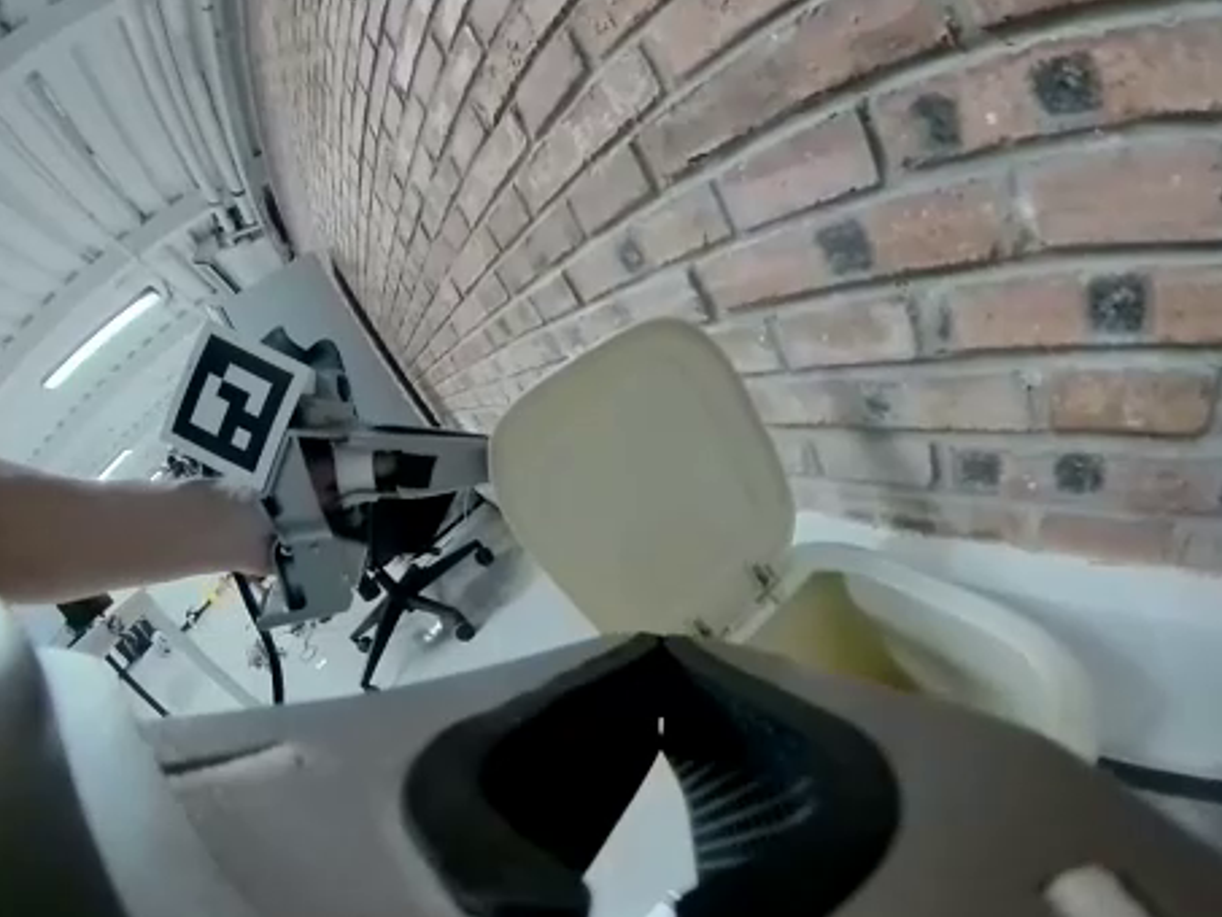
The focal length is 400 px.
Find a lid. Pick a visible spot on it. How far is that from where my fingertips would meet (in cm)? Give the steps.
Where the fingertips would meet: pixel (641, 626), depth ~ 10.7 cm
Lid: pixel (640, 478), depth ~ 26.9 cm
Forward = object depth - fingertip depth = 26.9 - 10.7 = 16.2 cm
Right of the fingertips ~ -1.0 cm
Down from the fingertips ~ -2.4 cm
Distance = sqrt(forward**2 + right**2 + down**2) = sqrt(16.2**2 + (-1.0)**2 + (-2.4)**2) = 16.4 cm
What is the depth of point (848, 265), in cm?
25.2
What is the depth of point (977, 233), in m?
0.185
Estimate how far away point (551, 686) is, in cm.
7.4
